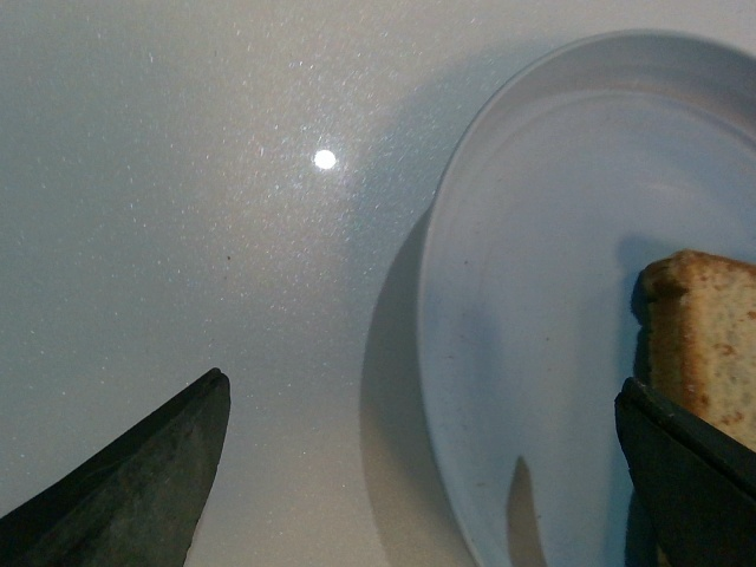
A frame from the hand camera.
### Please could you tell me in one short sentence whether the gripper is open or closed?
The gripper is open.

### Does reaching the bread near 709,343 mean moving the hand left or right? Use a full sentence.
To reach the bread near 709,343, the hand has to go right.

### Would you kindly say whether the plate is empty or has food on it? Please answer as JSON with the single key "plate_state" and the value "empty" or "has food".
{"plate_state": "has food"}

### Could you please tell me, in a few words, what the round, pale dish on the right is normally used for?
Serving or holding food

